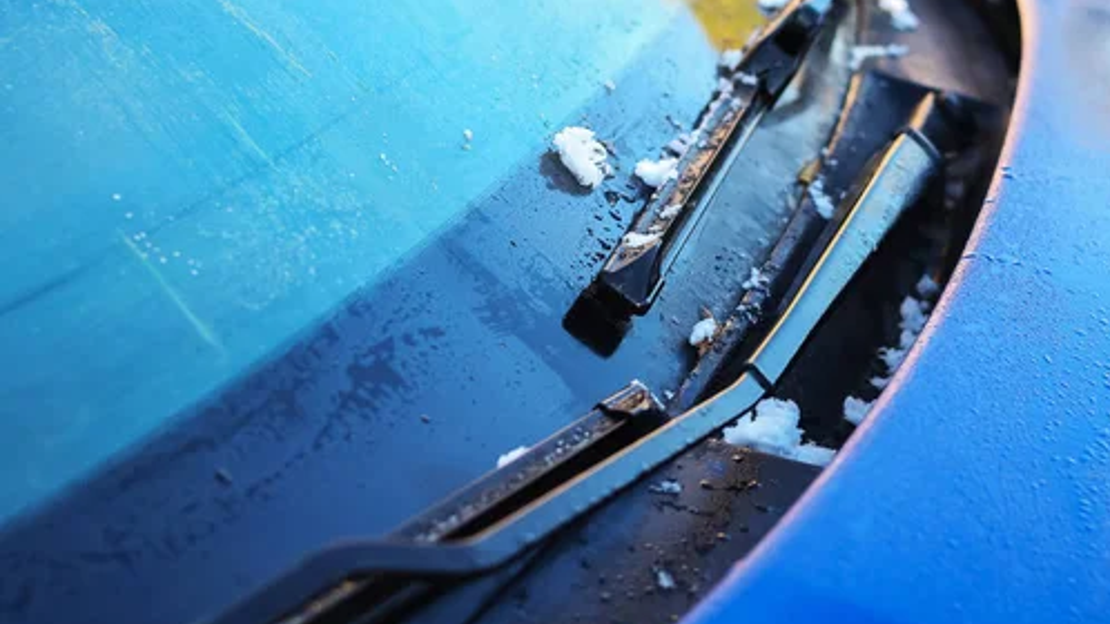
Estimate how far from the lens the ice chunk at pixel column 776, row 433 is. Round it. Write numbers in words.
One hundred eighteen centimetres
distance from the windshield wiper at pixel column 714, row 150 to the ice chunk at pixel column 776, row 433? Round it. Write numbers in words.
Twenty-one centimetres
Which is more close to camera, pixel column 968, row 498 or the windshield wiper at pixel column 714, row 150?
Pixel column 968, row 498
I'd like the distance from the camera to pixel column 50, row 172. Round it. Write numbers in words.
One hundred twelve centimetres
